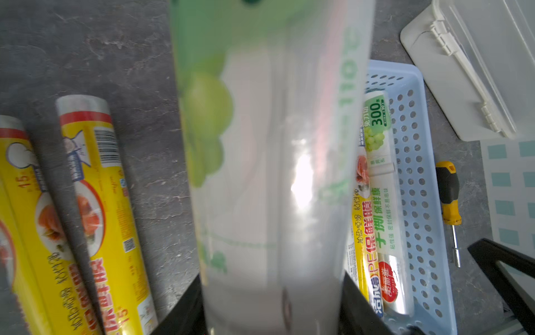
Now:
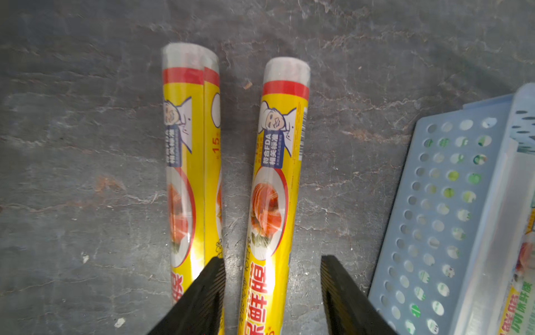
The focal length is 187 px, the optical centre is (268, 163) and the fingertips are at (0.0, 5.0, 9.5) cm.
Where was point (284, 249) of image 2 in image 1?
[111, 239]
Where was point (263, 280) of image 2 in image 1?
[99, 270]
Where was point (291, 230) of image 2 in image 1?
[117, 223]
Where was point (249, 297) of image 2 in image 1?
[96, 290]
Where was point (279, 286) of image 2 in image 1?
[115, 270]
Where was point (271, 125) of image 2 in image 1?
[67, 149]
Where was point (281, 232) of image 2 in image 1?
[102, 227]
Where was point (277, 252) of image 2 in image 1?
[104, 243]
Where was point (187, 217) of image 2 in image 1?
[4, 245]
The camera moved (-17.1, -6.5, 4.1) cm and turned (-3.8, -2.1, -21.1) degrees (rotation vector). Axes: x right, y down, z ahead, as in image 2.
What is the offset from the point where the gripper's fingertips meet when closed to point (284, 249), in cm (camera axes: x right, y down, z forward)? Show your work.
In image 1: (111, 239)
Lens distortion: small
With the camera's turn undone = (111, 239) rotated by (3.8, 2.1, 21.1) degrees = (111, 166)
Shift in x = 111 − 284 = -173 px
Pixels from centre = 111 − 268 = -157 px
Depth = (focal length × move right − pixels from centre × move ahead) ÷ shift = (187 × (-17.1) − (-157) × 4.1) ÷ (-173) = (-3197.7 − (-643.7)) ÷ (-173) = -2554 ÷ (-173) = 14.8 cm
Right of the camera ≈ 1.2 cm
Down from the camera ≈ 6.4 cm
From the fingertips = (right, down, depth) − fingertips = (1.2, 6.4, 14.8) − (0.0, 5.0, 9.5) = (1.2, 1.4, 5.3) cm
Would closing now pinch that exact spot? no
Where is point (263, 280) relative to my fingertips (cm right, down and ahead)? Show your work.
In image 1: (99, 270)
Lens distortion: small
With the camera's turn undone = (99, 270) rotated by (3.8, 2.1, 21.1) degrees = (92, 189)
Shift in x = 92 − 263 = -171 px
Pixels from centre = 92 − 268 = -176 px
Depth = (focal length × move right − pixels from centre × move ahead) ÷ shift = (187 × (-17.1) − (-176) × 4.1) ÷ (-171) = (-3197.7 − (-721.6)) ÷ (-171) = -2476.1 ÷ (-171) = 14.5 cm
Right of the camera ≈ -0.5 cm
Down from the camera ≈ 8.4 cm
From the fingertips = (right, down, depth) − fingertips = (-0.5, 8.4, 14.5) − (0.0, 5.0, 9.5) = (-0.5, 3.4, 5.0) cm
Would closing now pinch that exact spot? no
